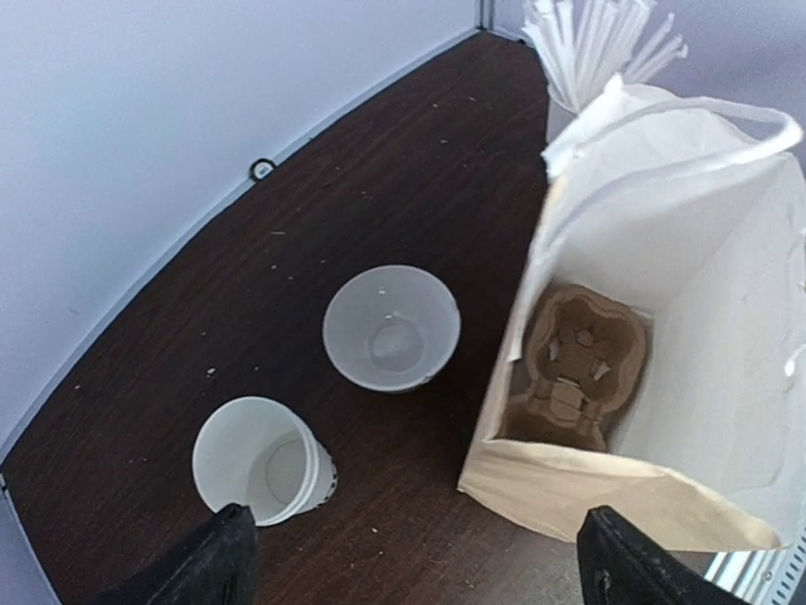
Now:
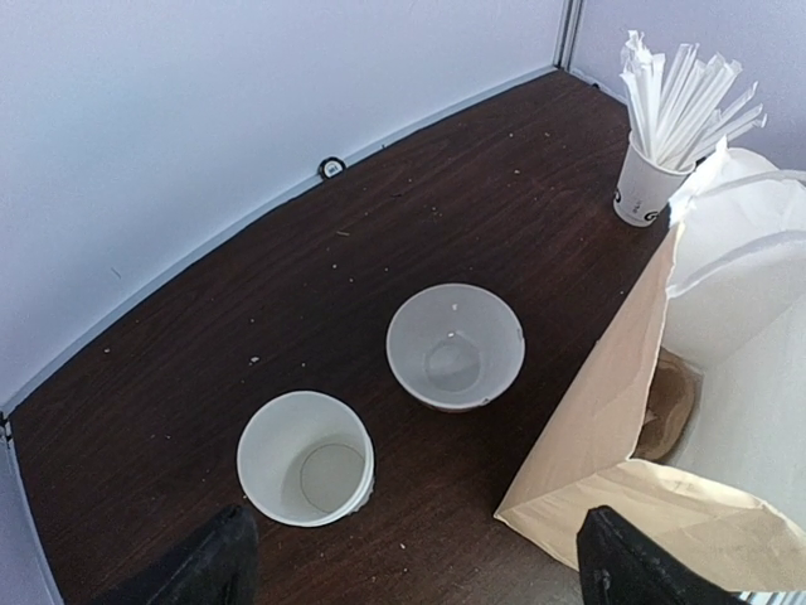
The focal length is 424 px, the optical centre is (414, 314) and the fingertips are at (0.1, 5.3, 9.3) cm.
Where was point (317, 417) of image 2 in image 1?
[266, 420]
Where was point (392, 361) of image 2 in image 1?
[331, 354]
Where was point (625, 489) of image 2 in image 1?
[527, 466]
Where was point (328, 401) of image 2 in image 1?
[267, 404]
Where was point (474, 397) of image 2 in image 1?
[417, 375]
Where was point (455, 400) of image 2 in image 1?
[400, 380]
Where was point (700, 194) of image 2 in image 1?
[587, 140]
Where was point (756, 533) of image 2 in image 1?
[675, 498]
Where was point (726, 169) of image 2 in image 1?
[626, 108]
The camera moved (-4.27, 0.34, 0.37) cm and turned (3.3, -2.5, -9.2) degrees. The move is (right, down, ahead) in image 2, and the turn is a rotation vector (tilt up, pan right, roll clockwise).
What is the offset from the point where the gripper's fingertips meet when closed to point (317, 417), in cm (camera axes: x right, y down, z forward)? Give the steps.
In image 1: (266, 420)
Lens distortion: too large to triangulate
Depth ≈ 29.9 cm
Right of the camera ≈ -7.1 cm
Down from the camera ≈ 7.5 cm
Offset = (right, down, depth) - fingertips = (-7.1, 7.5, 29.9) - (0.1, 5.3, 9.3) = (-7.2, 2.2, 20.6) cm
Between the fingers? no
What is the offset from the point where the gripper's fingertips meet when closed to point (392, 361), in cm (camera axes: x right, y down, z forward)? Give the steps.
In image 1: (331, 354)
Lens distortion: small
Without the rotation = (331, 354) rotated by (-3.3, 2.5, 9.2) degrees = (342, 366)
Shift in x = 342 - 392 = -50 px
Pixels from centre = 342 - 414 = -72 px
Depth = (focal length * move right - pixels from centre * move ahead) / shift = (424 * (-4.27) - (-72) * 0.37) / (-50) = (-1810.48 - (-26.64)) / (-50) = -1783.84 / (-50) = 35.7 cm
Right of the camera = (x - centre x) * depth / focal length = (392 - 414) * 35.7 / 424 = -1.9 cm
Down from the camera = (y - centre y) * depth / focal length = (361 - 314) * 35.7 / 424 = 4.0 cm
Offset = (right, down, depth) - fingertips = (-1.9, 4.0, 35.7) - (0.1, 5.3, 9.3) = (-2.0, -1.3, 26.4) cm
Between the fingers? no
